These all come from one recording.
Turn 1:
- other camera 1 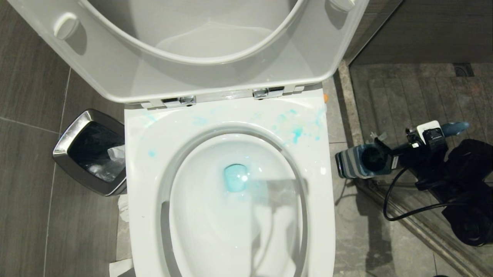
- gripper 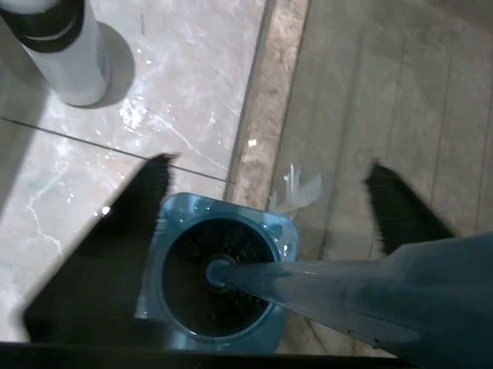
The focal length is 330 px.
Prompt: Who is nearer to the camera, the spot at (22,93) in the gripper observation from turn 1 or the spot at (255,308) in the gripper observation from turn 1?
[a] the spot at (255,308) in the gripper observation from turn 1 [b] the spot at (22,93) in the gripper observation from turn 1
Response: a

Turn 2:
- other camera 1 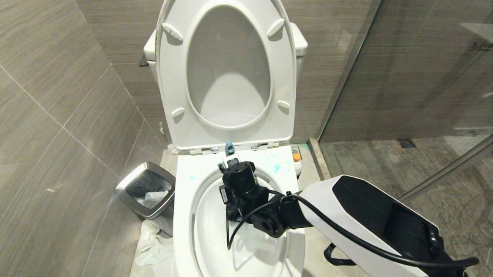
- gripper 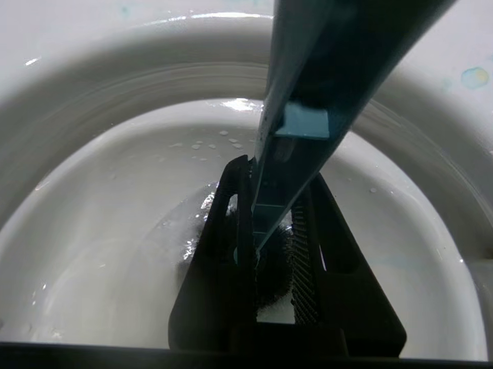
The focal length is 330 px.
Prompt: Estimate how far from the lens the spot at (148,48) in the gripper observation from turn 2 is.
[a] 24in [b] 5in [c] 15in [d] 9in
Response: b

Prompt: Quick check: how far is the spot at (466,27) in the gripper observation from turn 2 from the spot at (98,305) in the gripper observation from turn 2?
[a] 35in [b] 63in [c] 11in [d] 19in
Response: c

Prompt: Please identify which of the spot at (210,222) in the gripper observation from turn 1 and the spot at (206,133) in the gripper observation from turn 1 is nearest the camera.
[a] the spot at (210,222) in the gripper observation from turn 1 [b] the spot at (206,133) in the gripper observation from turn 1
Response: a

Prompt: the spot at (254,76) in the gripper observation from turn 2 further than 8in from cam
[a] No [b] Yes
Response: a

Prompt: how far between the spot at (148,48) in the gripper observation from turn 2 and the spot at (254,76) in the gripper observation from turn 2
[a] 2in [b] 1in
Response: a

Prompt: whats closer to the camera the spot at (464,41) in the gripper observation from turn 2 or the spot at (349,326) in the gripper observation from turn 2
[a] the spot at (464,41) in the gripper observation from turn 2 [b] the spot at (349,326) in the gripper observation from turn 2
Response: b

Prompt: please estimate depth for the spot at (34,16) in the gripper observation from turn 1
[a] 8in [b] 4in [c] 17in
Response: a

